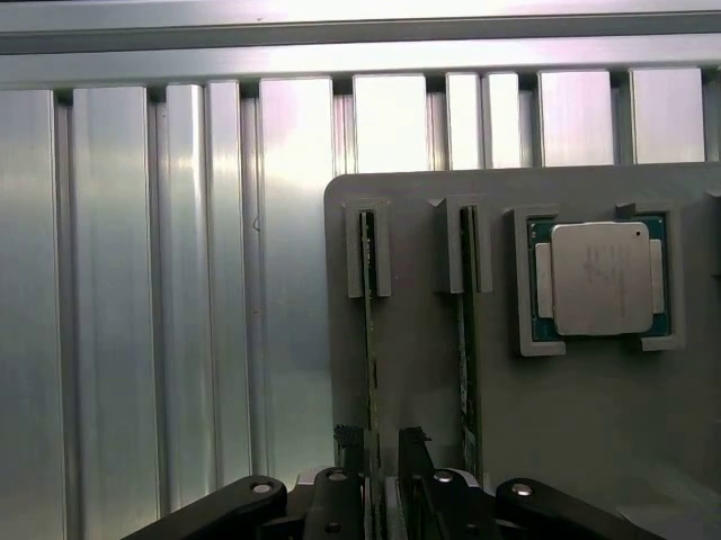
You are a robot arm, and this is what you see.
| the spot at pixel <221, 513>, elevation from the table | 10 cm |
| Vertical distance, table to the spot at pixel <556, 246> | 2 cm |
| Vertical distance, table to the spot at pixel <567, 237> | 2 cm |
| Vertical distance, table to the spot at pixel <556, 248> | 2 cm |
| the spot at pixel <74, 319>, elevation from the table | 0 cm |
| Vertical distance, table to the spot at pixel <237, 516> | 10 cm |
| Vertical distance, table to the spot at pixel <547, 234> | 2 cm |
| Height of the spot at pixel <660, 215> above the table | 2 cm |
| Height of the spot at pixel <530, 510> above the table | 10 cm |
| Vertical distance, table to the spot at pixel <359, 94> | 0 cm |
